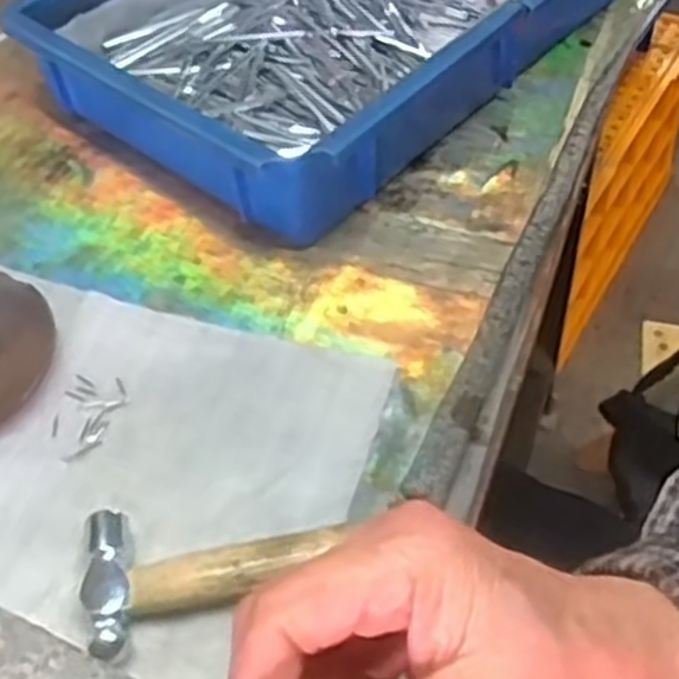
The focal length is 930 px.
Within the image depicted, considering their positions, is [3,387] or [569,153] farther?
[569,153]

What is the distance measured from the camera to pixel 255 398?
484 mm

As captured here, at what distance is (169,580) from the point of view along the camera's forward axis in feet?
1.31

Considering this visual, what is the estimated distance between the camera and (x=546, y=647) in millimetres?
249

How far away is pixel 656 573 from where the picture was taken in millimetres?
286

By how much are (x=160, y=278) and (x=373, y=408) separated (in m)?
0.15

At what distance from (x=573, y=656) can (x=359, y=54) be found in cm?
48.6

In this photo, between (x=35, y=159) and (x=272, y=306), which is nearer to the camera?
(x=272, y=306)

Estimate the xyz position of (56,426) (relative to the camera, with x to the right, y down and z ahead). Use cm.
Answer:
(-14.4, 4.2, 47.4)

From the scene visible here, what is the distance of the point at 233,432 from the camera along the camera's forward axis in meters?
0.47

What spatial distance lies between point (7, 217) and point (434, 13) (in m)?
0.35

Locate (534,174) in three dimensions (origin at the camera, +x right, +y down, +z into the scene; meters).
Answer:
(0.121, -0.103, 0.572)

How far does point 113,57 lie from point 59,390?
0.30m

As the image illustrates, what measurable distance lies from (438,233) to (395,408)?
0.419 ft

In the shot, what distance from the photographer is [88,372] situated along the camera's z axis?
0.50 m

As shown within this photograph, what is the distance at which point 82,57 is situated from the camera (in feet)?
1.82

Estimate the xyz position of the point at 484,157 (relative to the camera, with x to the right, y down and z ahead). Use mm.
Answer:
(94, -118, 594)

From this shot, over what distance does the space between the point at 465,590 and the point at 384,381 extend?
0.790ft

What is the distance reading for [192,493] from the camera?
449 millimetres

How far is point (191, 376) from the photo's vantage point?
49.3cm

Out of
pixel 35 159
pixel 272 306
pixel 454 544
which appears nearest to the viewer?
pixel 454 544

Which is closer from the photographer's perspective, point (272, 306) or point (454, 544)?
point (454, 544)

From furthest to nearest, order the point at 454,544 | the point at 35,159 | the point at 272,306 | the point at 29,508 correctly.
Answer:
1. the point at 35,159
2. the point at 272,306
3. the point at 29,508
4. the point at 454,544
